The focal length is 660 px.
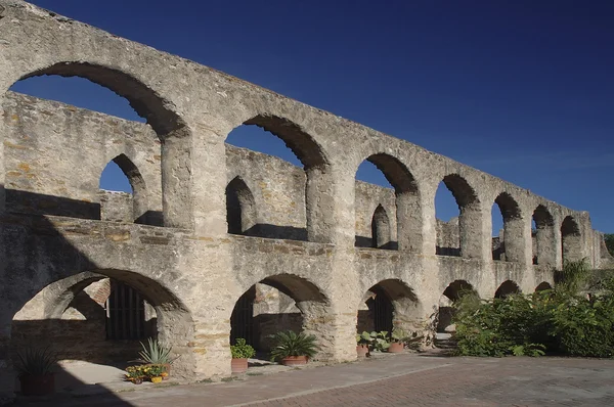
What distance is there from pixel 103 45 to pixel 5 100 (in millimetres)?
4479

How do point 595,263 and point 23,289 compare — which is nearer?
point 23,289

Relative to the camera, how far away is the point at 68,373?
12078mm

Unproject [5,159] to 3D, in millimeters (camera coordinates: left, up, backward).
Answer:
(5832, 861, -12766)

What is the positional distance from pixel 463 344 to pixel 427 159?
4.50 metres

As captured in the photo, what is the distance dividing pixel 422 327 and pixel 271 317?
3734 millimetres

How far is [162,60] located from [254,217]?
6.96 meters

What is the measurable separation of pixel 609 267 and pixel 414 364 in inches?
600

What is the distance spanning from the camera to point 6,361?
26.2 ft

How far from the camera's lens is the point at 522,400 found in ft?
27.0

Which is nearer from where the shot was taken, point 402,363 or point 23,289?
point 23,289

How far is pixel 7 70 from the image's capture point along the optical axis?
8547mm

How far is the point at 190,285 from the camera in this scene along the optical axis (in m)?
10.4

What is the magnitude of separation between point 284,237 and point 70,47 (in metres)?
9.01

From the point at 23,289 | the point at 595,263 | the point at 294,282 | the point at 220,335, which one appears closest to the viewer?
the point at 23,289

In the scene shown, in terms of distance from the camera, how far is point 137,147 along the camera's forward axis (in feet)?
48.8

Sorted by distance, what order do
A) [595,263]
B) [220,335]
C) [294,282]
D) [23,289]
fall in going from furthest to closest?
[595,263] > [294,282] > [220,335] > [23,289]

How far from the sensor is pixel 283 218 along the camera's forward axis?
17562 mm

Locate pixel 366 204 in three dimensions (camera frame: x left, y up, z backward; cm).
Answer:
(-190, -2, -2089)

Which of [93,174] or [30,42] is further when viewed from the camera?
[93,174]

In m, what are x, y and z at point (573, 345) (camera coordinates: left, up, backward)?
(-5.29, -2.81, -13.09)

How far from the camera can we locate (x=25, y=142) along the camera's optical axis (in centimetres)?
1313

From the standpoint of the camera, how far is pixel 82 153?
549 inches
